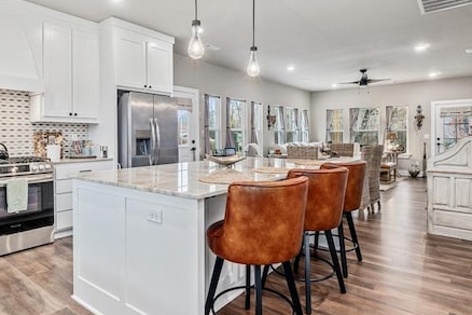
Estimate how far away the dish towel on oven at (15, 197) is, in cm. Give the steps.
Edges: (17, 178), (17, 213)
True size ≈ 35.9 cm
Size in pixels = 213 - 178 = 35 px
Focal length ≈ 330 px
Depth = focal length × true size / size in pixels = 330 × 35.9 / 35 = 338.5 cm
